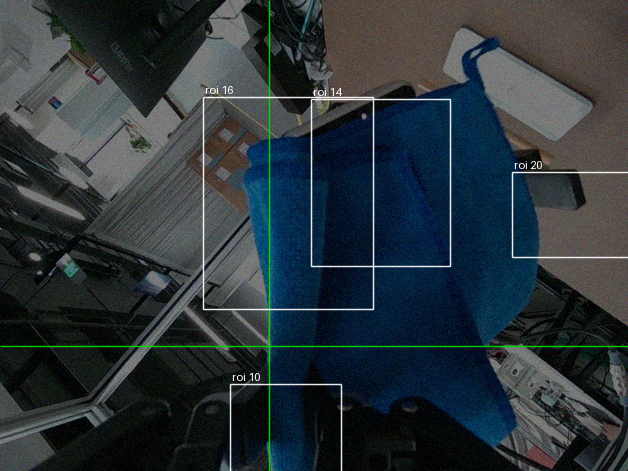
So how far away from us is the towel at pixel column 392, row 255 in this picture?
about 15.7 cm
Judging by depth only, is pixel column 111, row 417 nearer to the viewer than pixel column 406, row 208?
yep
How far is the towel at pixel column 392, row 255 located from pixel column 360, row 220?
about 2.0 cm
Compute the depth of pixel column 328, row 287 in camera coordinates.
about 15.2 cm
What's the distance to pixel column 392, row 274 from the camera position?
about 15.6 cm
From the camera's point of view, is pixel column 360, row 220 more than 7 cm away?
yep
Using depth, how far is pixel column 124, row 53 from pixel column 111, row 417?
about 95.8 cm
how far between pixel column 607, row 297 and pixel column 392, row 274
about 95.0 cm
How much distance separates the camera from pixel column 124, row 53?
about 85.0 cm
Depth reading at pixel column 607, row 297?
about 85.5 cm
